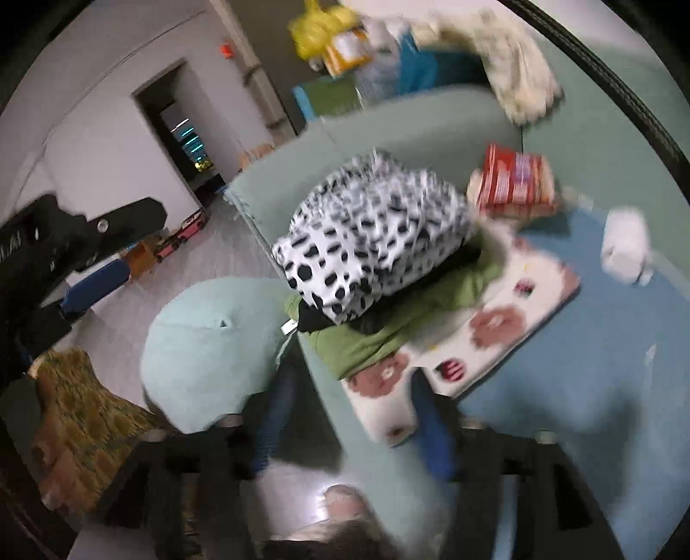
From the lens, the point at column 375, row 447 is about 27.9 cm away.
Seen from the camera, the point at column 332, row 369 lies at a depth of 32.7 cm.
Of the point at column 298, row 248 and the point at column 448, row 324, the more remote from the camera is the point at column 448, row 324.
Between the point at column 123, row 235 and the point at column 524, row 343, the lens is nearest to the point at column 123, row 235.
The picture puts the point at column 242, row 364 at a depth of 53.9 cm.
